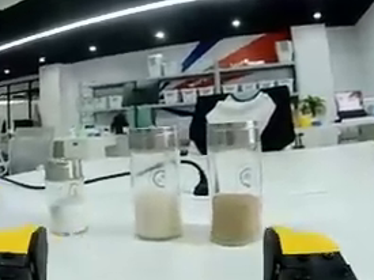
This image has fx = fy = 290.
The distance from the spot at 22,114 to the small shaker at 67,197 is 5.61 meters.
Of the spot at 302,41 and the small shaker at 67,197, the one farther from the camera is the spot at 302,41.
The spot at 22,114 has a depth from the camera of 4.96 meters.
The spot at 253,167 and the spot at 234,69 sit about 5.05 meters from each other.
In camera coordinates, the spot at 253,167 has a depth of 0.27 meters.
